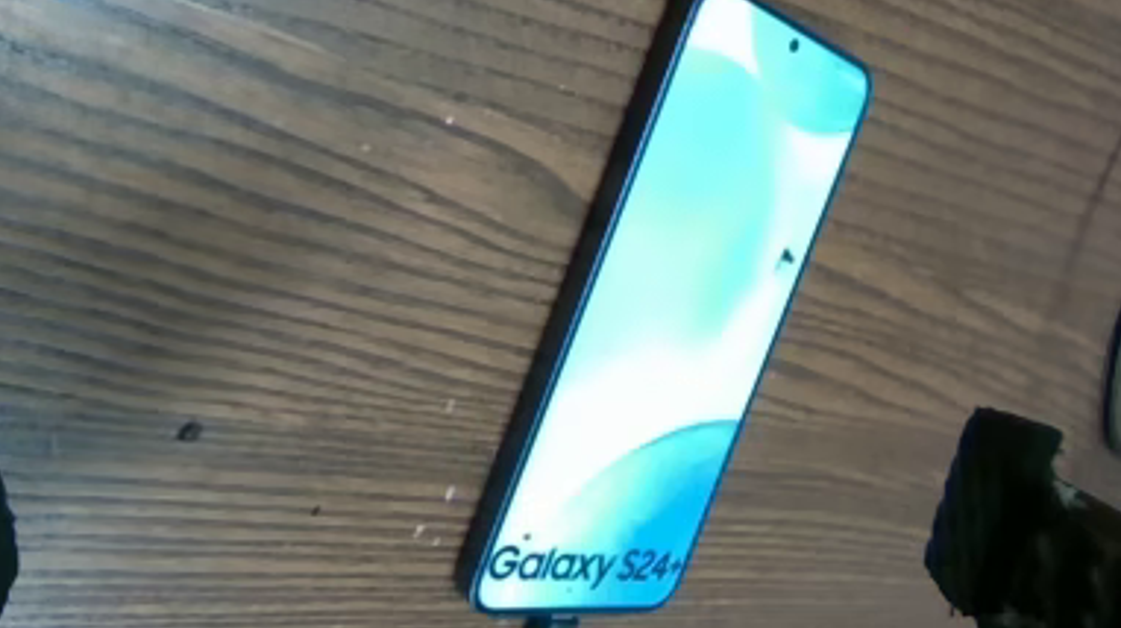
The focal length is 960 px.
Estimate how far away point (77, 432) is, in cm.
16.5
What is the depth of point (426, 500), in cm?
21.4
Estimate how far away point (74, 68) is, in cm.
15.0
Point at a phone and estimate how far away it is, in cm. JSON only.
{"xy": [749, 104], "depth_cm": 22.8}
